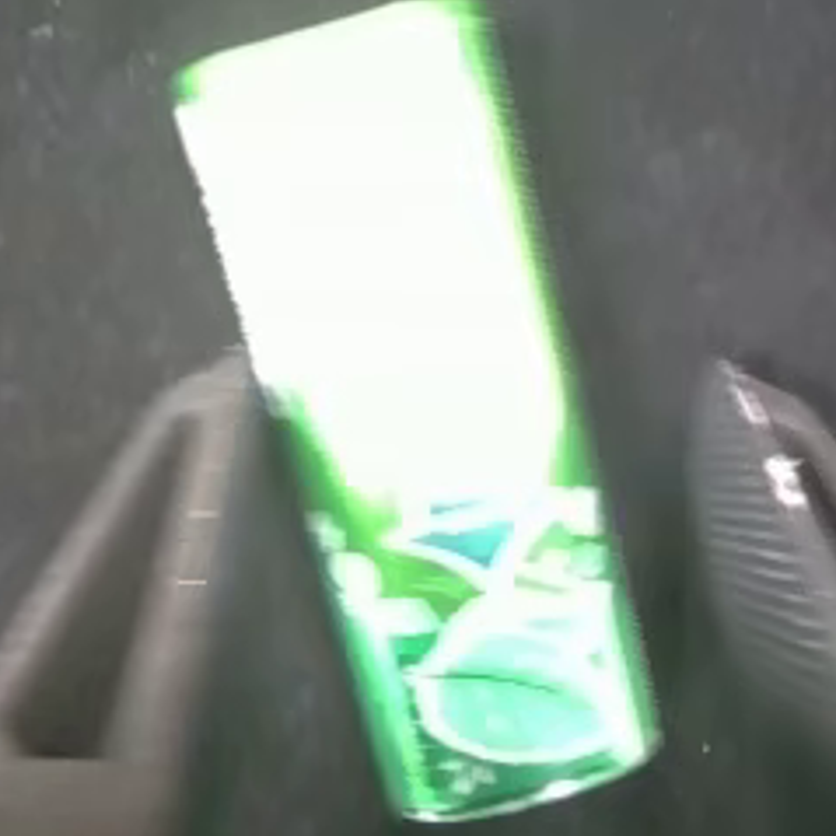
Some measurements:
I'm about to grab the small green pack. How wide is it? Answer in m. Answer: Measured across, the small green pack comes to 0.028 m.
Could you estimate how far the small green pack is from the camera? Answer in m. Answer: The estimated depth of the small green pack from the camera is 0.107 m.
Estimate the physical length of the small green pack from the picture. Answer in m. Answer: Lengthwise, the small green pack comes in at around 0.077 m.
